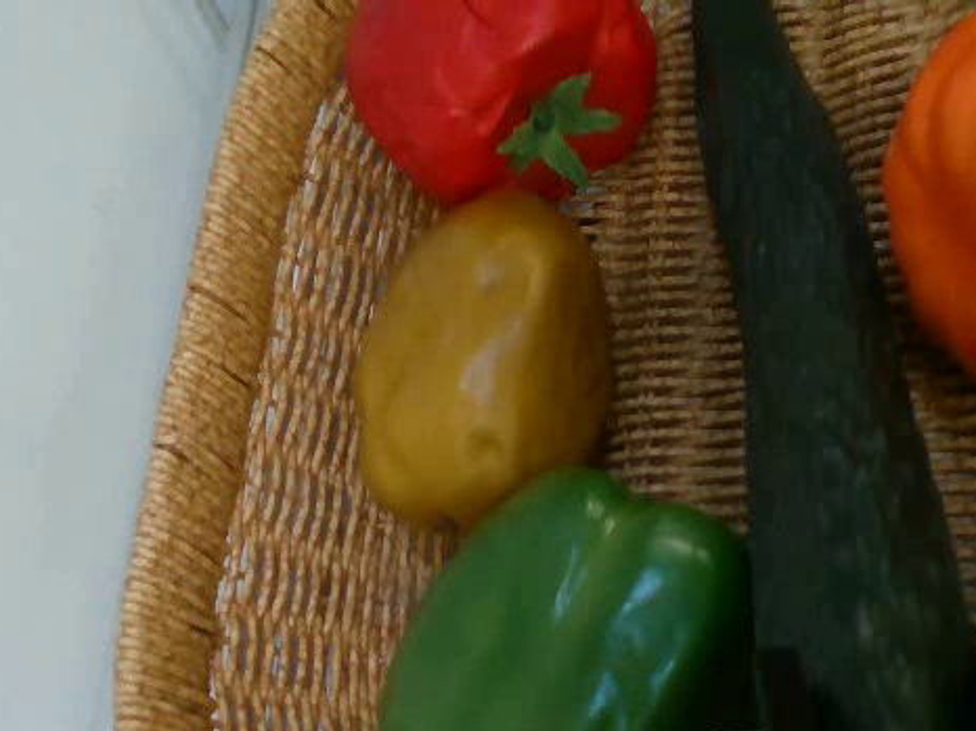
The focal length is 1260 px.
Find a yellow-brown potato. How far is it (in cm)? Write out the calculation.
Position in the image: (484, 357)
Opposite edges: (354, 369), (609, 350)
Size in pixels = √((609 - 354)² + (369 - 350)²) = 256 px
True size ≈ 6.3 cm
Depth = focal length · true size / size in pixels = 1260 · 6.3 / 256 = 31.0 cm
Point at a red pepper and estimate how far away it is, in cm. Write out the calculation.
Position in the image: (505, 86)
Opposite edges: (355, 102), (652, 102)
Size in pixels = 652 - 355 = 297 px
True size ≈ 7.8 cm
Depth = focal length · true size / size in pixels = 1260 · 7.8 / 297 = 33.1 cm
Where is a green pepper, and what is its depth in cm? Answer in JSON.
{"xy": [562, 639], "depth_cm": 25.2}
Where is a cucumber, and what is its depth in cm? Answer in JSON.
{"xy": [824, 463], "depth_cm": 22.6}
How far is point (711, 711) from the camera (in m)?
0.259
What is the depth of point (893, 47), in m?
0.331
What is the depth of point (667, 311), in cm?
34.0
